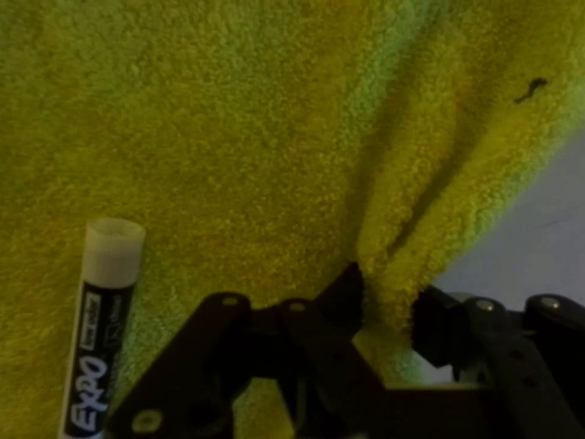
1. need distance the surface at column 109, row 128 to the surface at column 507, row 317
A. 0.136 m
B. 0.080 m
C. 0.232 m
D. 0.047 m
A.
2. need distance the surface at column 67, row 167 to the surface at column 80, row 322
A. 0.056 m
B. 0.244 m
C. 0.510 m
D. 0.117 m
A.
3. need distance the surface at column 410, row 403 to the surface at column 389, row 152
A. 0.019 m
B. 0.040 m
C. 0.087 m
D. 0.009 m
C.
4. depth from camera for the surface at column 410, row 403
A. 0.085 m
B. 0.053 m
A.
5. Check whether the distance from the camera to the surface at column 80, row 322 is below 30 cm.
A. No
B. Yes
B.
